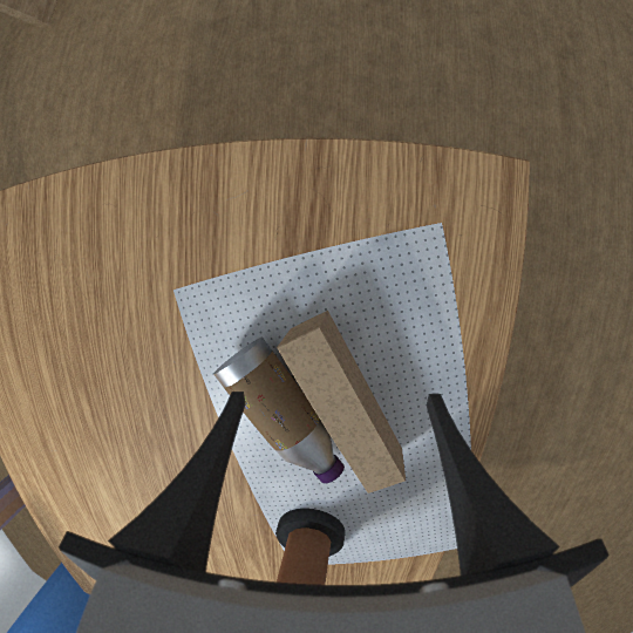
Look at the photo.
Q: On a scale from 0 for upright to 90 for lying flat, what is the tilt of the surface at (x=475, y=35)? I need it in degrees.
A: 90°.
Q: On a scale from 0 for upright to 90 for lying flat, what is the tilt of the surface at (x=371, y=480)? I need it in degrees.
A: 90°.
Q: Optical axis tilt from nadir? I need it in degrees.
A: 17°.
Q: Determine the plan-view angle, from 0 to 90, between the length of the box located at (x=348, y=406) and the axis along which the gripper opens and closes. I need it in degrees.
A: 62°.
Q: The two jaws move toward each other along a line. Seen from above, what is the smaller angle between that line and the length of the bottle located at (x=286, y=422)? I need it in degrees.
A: 55°.
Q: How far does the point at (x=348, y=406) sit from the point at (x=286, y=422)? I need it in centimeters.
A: 6 cm.
